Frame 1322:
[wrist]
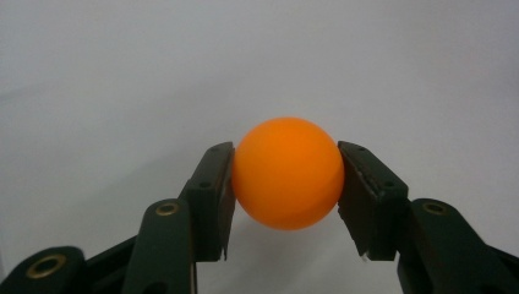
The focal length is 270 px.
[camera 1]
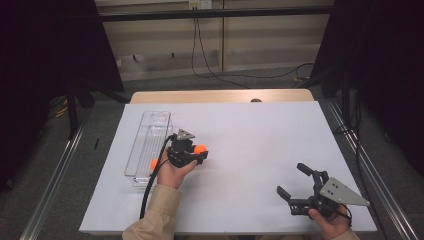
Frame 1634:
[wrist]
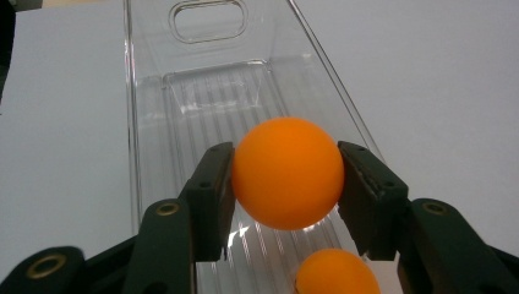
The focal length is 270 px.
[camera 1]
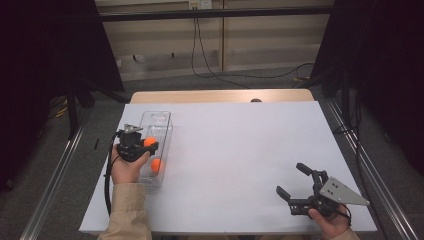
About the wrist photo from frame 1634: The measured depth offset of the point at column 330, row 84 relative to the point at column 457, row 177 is 38 mm.
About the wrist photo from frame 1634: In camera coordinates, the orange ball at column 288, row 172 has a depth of 74 mm.
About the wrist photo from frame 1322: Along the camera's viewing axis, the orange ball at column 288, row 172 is 72 mm out.
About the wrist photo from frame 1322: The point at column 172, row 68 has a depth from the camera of 197 mm.
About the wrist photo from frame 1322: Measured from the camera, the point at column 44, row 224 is 133 mm away.
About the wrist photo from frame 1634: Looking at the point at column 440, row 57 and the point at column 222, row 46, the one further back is the point at column 440, row 57.
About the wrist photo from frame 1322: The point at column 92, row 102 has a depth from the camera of 173 mm.
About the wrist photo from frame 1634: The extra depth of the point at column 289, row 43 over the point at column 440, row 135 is 41 mm.
